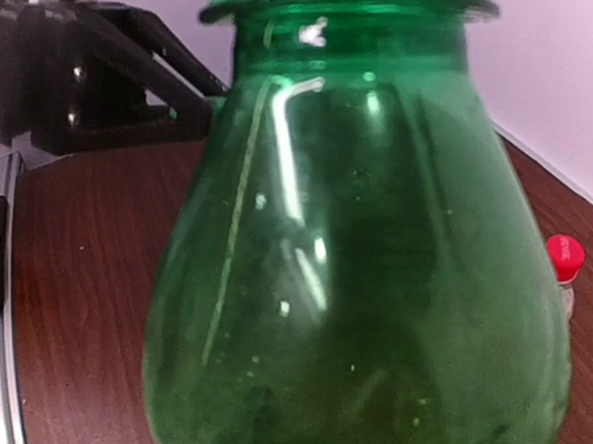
(1) Pushing the cap @ <567, 255> away from the green bottle @ <356, 327>: right or left, camera view?
a. left
b. right
Solution: b
(2) To guide a person at the camera from the green bottle @ <356, 327> to the cap @ <567, 255>, do I say go right or left?
a. left
b. right
Solution: b
